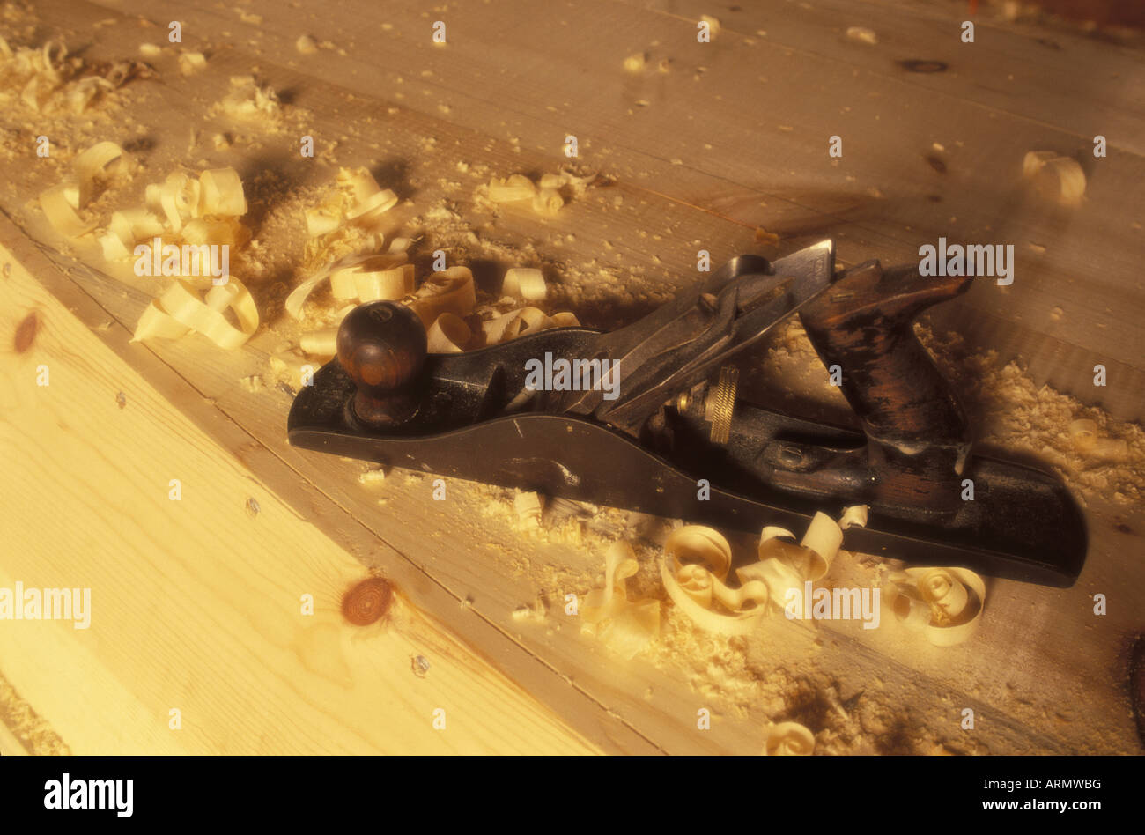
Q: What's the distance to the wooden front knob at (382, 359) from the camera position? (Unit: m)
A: In camera coordinates, the wooden front knob at (382, 359) has a depth of 0.507 m.
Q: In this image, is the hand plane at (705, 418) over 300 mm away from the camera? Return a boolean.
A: True
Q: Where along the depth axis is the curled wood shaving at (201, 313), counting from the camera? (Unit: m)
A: The camera sees the curled wood shaving at (201, 313) at a depth of 0.590 m.
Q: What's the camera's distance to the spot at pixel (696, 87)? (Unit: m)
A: The spot at pixel (696, 87) sits 0.794 m from the camera.
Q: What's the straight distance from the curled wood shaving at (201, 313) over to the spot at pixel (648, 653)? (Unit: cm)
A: The spot at pixel (648, 653) lies at a distance from the curled wood shaving at (201, 313) of about 27.9 cm.
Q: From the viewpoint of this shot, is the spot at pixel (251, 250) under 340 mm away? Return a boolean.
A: False
